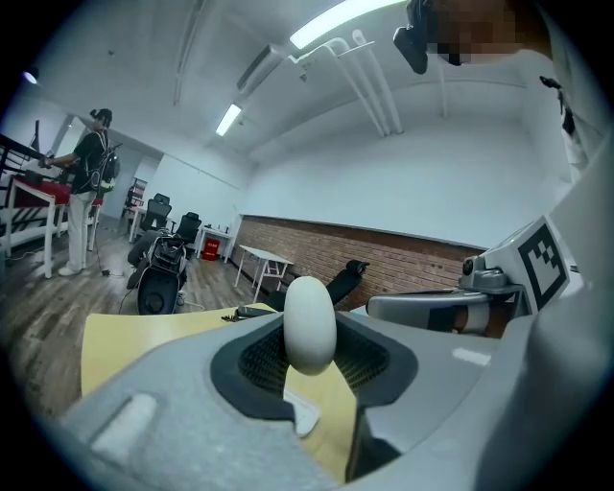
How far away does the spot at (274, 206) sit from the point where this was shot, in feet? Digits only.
9.2

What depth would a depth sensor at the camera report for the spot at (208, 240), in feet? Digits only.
10.5

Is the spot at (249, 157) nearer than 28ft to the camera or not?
yes

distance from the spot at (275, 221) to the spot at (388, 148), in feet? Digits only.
7.5

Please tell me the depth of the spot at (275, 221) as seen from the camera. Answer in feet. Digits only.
9.5

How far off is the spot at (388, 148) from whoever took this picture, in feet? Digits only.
5.0

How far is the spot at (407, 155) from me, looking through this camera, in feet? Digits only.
4.4

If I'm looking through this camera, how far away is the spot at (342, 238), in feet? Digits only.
6.0

